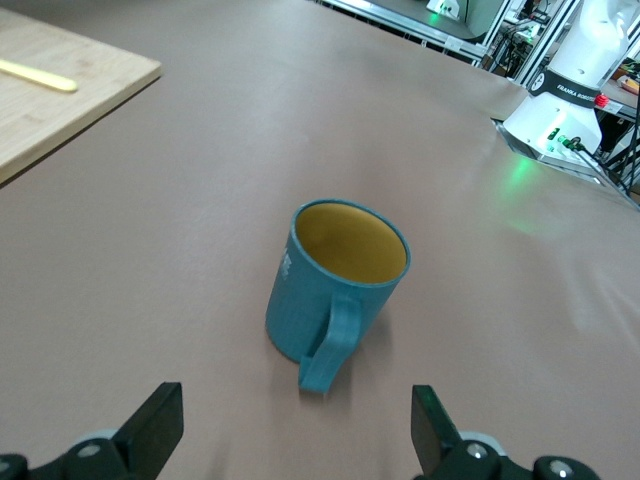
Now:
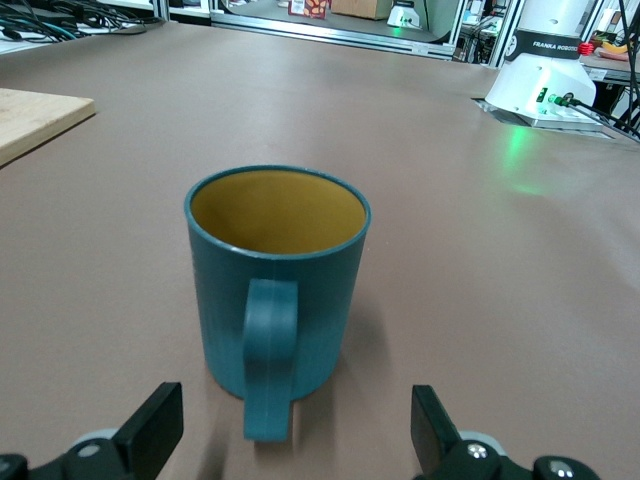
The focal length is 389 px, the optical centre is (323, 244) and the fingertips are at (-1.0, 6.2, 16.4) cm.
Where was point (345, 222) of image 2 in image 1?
[392, 259]
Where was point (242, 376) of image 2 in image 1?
[305, 347]
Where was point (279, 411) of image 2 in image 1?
[330, 375]
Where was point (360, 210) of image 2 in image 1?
[403, 253]
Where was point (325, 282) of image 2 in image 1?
[374, 301]
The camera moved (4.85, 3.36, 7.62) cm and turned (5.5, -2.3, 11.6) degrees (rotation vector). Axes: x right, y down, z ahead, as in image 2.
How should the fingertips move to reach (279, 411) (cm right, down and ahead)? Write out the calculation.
In image 1: (330, 375)
Lens distortion: small
Corrected for the turn = (330, 375) rotated by (-5.5, 2.3, -11.6) degrees = (377, 412)
Parallax in x = 377 - 279 = 98 px
Pixels from centre = 377 - 323 = 54 px
Depth = (focal length * move right - pixels from centre * move ahead) / parallax = (389 * 4.85 - 54 * 7.62) / 98 = (1886.65 - 411.48) / 98 = 1475.17 / 98 = 15.1 cm
Right of the camera = (x - centre x) * depth / focal length = (279 - 323) * 15.1 / 389 = -1.7 cm
Down from the camera = (y - centre y) * depth / focal length = (411 - 244) * 15.1 / 389 = 6.5 cm
From the fingertips = (right, down, depth) - fingertips = (-1.7, 6.5, 15.1) - (-1.0, 6.2, 16.4) = (-0.7, 0.3, -1.3) cm
Between the fingers? yes
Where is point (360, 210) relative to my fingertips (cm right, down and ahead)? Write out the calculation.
In image 1: (403, 253)
Lens distortion: small
Corrected for the turn = (403, 253) rotated by (-5.5, 2.3, -11.6) degrees = (424, 272)
Parallax in x = 424 - 360 = 64 px
Pixels from centre = 424 - 323 = 101 px
Depth = (focal length * move right - pixels from centre * move ahead) / parallax = (389 * 4.85 - 101 * 7.62) / 64 = (1886.65 - 769.62) / 64 = 1117.03 / 64 = 17.5 cm
Right of the camera = (x - centre x) * depth / focal length = (360 - 323) * 17.5 / 389 = 1.7 cm
Down from the camera = (y - centre y) * depth / focal length = (210 - 244) * 17.5 / 389 = -1.5 cm
From the fingertips = (right, down, depth) - fingertips = (1.7, -1.5, 17.5) - (-1.0, 6.2, 16.4) = (2.7, -7.7, 1.1) cm
Between the fingers? no
